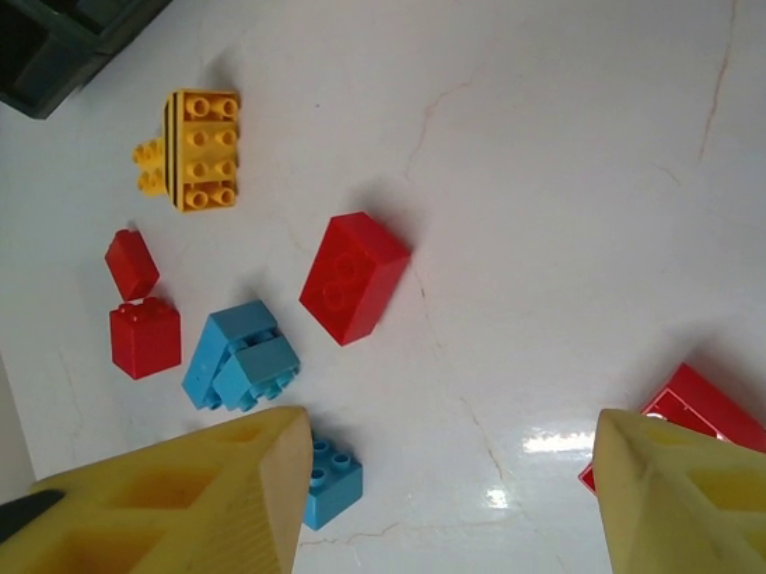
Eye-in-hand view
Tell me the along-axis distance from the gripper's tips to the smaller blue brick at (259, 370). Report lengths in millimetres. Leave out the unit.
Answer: 149
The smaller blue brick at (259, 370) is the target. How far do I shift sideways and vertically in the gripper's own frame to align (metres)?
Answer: left by 0.097, down by 0.113
